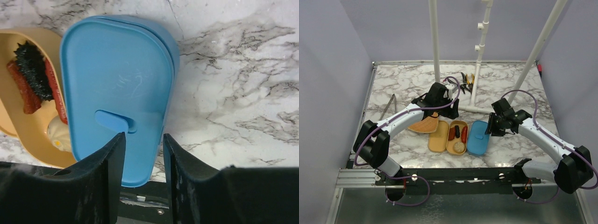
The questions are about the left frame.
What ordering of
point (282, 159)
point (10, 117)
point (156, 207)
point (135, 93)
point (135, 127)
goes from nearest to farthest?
point (135, 93), point (135, 127), point (282, 159), point (10, 117), point (156, 207)

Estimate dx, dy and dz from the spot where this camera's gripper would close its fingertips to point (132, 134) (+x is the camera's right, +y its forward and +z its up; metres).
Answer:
(-0.014, 0.040, -0.002)

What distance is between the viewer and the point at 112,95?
17.2 centimetres

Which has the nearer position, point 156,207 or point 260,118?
point 260,118

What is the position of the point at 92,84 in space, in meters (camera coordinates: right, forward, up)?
(-0.055, 0.172, 0.027)

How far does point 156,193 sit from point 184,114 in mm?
170

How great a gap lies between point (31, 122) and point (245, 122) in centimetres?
29.0

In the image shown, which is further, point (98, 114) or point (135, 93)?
point (98, 114)

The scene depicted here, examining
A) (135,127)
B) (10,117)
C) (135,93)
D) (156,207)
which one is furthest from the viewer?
(156,207)

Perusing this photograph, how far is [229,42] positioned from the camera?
167mm

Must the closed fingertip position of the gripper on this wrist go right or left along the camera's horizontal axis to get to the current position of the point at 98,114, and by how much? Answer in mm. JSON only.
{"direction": "left", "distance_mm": 48}

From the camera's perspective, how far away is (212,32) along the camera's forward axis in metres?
0.166

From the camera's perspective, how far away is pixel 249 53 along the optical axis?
16.7 cm

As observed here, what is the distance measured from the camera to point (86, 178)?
6.4 centimetres

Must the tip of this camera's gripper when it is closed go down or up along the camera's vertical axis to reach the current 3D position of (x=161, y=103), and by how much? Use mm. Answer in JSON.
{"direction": "up", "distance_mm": 28}

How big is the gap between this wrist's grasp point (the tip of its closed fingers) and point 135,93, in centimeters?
4.1

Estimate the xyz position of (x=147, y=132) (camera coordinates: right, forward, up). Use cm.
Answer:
(-0.3, 18.3, -1.9)

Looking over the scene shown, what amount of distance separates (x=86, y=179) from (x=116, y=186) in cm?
5.0

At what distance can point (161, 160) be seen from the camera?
0.270 m

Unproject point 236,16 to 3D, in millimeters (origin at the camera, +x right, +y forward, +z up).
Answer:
(74, 155, 83)

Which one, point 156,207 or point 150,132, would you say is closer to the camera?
point 150,132

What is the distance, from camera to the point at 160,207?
12.86 inches

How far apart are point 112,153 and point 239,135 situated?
167 millimetres

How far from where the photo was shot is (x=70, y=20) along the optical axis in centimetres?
19.7

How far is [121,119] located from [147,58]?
0.067 m

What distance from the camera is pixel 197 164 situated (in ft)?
0.270

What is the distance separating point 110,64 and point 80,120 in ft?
0.256
